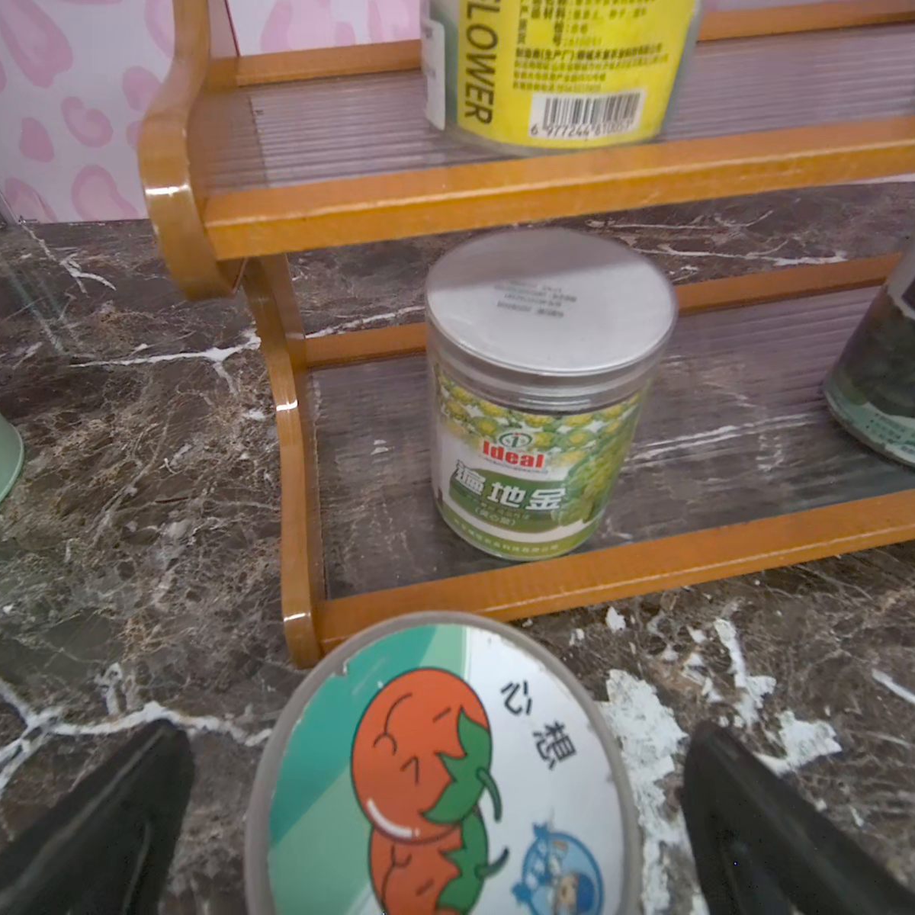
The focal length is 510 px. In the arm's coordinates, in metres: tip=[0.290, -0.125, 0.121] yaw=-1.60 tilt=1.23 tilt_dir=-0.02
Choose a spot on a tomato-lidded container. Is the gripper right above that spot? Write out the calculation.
Tomato-lidded container: pixel (444, 793)
Spot straight below the gripper: (434, 780)
Error right in the picture ≈ 0.002 m
Error up in the picture ≈ -0.002 m
Picture right, in the arm's axes = (cos(yaw), sin(yaw)) = (cos(-1.60), sin(-1.60)) = (-0.029, -1.000)
Picture up, in the arm's axes = (-sin(yaw), cos(yaw)) = (1.000, -0.029)
Move = error right × picture right + error up × picture up = 0.002 × (-0.029, -1.000) + (-0.002) × (1.000, -0.029) = (-0.002, -0.002) m
Target = tip + move = (0.290, -0.125) + (-0.002, -0.002) = (0.288, -0.127) m
Length of the move = √((-0.002)² + (-0.002)²) = 0.003 m
Lined up (within 0.02 m)? 0.003 < 0.02, so yes
